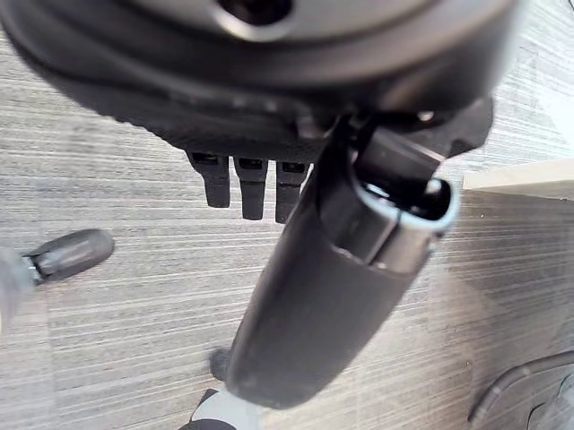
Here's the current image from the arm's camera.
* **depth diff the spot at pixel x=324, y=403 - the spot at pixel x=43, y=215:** 249 millimetres
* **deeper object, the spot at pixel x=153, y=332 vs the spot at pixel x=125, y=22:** The spot at pixel x=153, y=332
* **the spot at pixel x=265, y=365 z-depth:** 75 millimetres
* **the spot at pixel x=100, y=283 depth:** 543 millimetres
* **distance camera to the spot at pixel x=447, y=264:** 942 millimetres
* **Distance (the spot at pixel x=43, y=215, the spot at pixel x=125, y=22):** 652 millimetres
